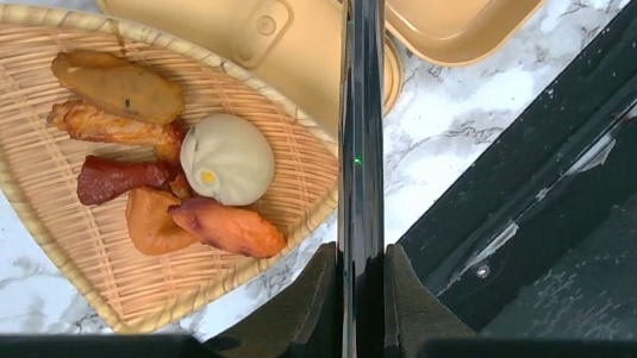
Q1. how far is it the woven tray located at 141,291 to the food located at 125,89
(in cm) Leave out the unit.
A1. 16

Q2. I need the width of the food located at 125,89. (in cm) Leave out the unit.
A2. 3

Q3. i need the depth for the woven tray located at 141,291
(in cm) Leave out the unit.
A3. 34

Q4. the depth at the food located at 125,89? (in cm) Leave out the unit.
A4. 26

